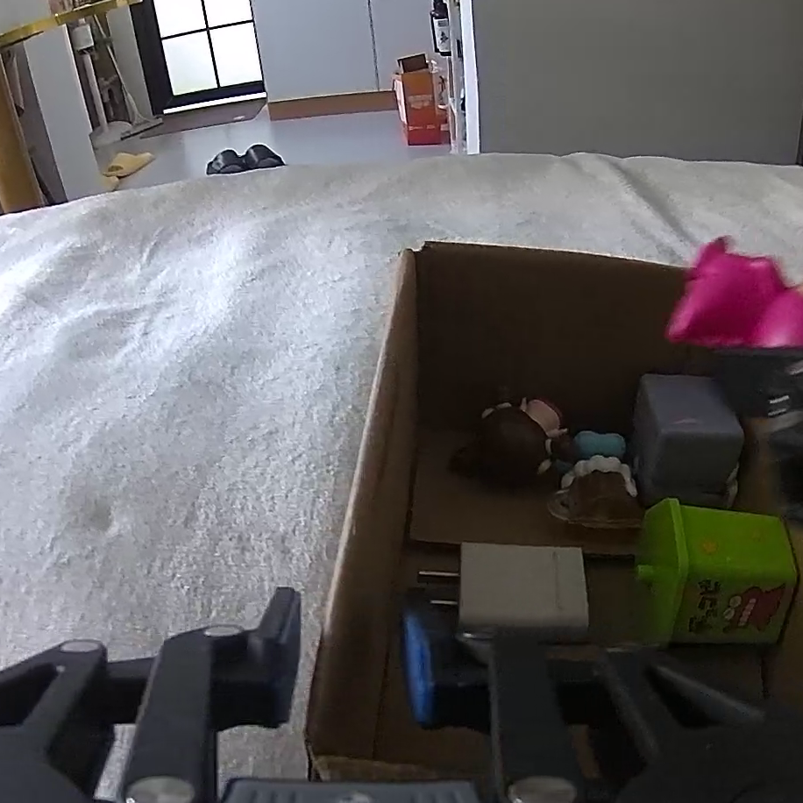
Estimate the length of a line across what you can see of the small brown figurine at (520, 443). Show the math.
Real size ≈ 3.0 cm
Edges: (478, 428), (551, 455)
Size in pixels = sqrt((551 - 478)^2 + (455 - 428)^2) = 78 px
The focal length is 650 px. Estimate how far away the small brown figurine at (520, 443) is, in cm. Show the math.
Distance from the camera = focal length * real size / size in pixels = 650 * 3.0 / 78 = 25.0 cm
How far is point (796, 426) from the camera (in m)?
0.10
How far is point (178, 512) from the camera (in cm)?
27.8
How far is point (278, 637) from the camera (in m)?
0.11
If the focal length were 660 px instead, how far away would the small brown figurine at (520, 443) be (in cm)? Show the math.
Distance from the camera = focal length * real size / size in pixels = 660 * 3.0 / 78 = 25.4 cm
